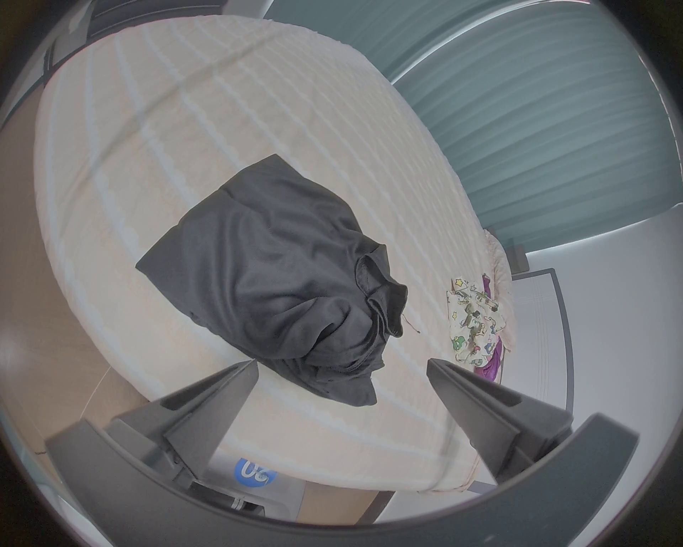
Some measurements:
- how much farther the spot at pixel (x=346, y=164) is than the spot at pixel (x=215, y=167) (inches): 5.6
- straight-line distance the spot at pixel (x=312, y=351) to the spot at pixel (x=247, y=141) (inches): 11.2
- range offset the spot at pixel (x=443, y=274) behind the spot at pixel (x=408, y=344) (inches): 5.7
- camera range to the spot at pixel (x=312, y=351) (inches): 7.1
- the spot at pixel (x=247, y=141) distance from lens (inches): 8.1
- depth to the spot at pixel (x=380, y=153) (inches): 15.9
